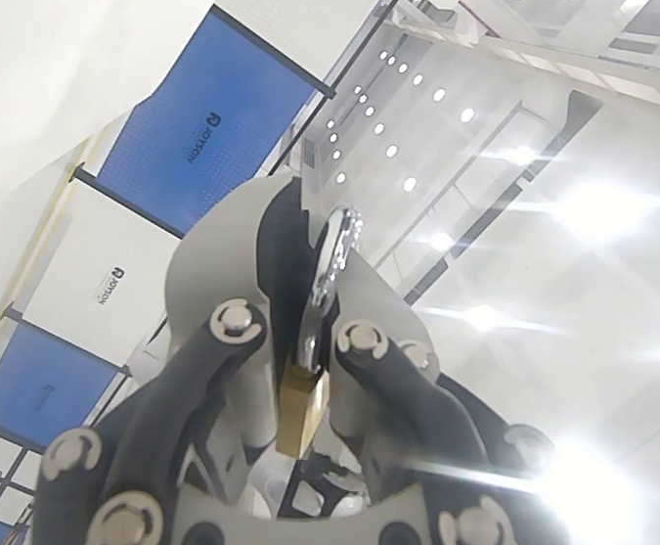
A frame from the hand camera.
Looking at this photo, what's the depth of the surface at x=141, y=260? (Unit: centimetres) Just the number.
359.1

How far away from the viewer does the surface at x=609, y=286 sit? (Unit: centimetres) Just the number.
504.1

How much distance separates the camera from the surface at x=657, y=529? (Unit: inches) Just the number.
162.3

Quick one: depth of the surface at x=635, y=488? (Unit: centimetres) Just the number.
434.8

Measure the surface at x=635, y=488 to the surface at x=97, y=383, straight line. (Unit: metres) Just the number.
4.967

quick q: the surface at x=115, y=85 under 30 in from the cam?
yes

